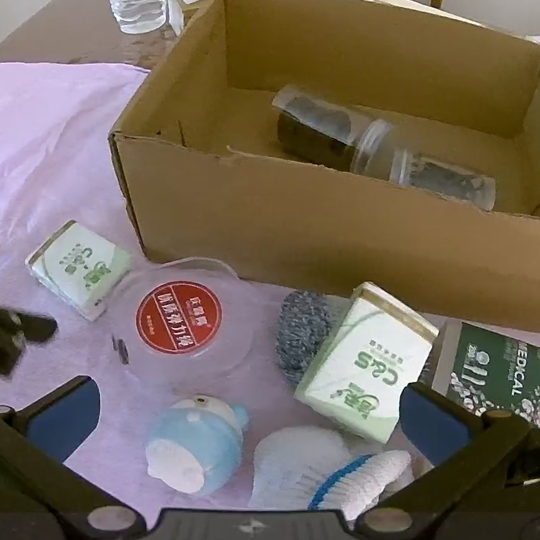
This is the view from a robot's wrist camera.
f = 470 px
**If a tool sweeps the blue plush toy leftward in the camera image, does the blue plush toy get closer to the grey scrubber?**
no

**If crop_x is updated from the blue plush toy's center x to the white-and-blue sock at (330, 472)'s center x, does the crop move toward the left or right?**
right

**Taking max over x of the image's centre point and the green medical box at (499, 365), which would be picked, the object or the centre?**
the object

